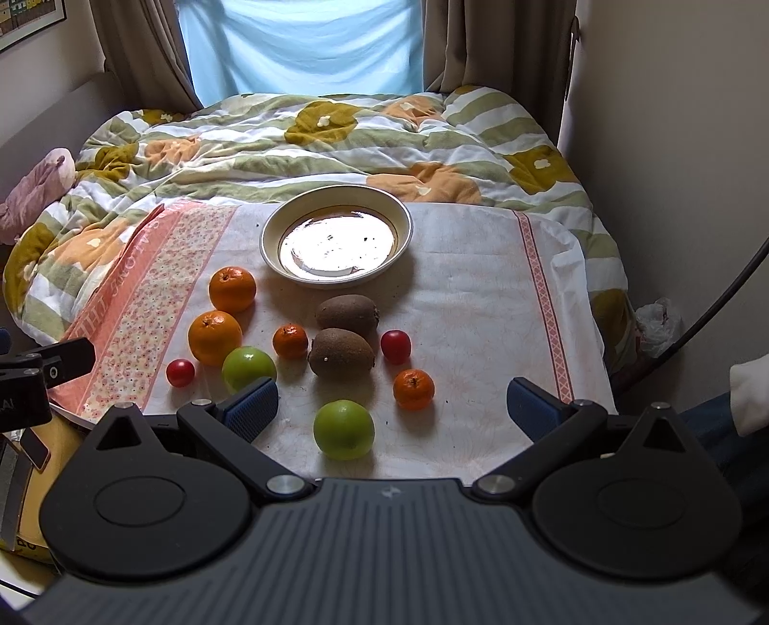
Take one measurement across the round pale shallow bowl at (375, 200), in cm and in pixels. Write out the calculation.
True span ≈ 20.0 cm
Edges: (260, 246), (412, 226)
Apparent span = √((412 − 260)² + (246 − 226)²) = 153 px
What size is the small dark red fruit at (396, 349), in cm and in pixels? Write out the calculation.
True span ≈ 3.5 cm
Edges: (396, 330), (396, 364)
Apparent span = 364 − 330 = 34 px
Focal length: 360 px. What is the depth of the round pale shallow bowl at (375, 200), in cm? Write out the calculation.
Distance from the camera = focal length × true span / apparent span = 360 × 20.0 / 153 = 47.1 cm
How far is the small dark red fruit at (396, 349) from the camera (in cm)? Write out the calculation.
Distance from the camera = focal length × true span / apparent span = 360 × 3.5 / 34 = 37.1 cm
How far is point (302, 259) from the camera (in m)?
0.457
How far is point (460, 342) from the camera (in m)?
0.380
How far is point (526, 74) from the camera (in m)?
1.192
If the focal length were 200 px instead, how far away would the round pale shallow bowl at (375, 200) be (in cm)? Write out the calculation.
Distance from the camera = focal length × true span / apparent span = 200 × 20.0 / 153 = 26.1 cm
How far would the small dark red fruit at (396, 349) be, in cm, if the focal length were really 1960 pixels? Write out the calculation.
Distance from the camera = focal length × true span / apparent span = 1960 × 3.5 / 34 = 201.8 cm
